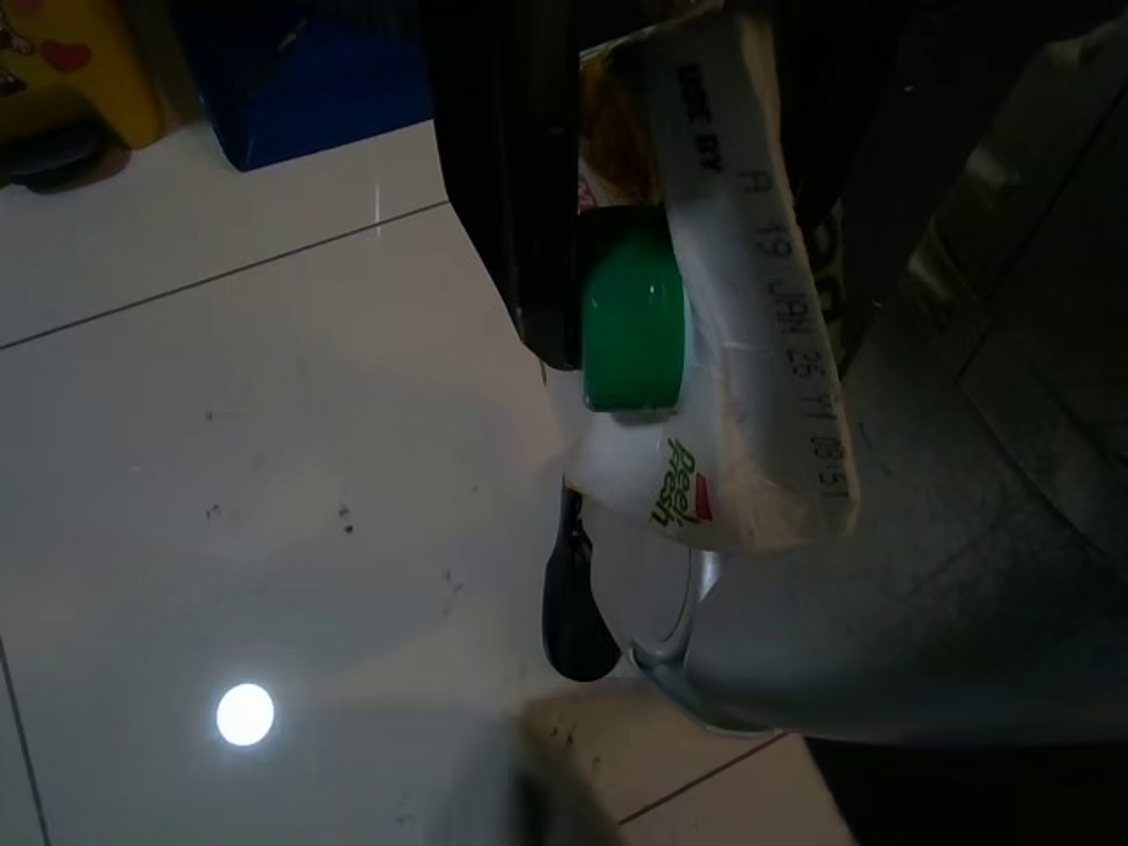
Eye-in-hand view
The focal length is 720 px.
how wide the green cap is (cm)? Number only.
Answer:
1.2
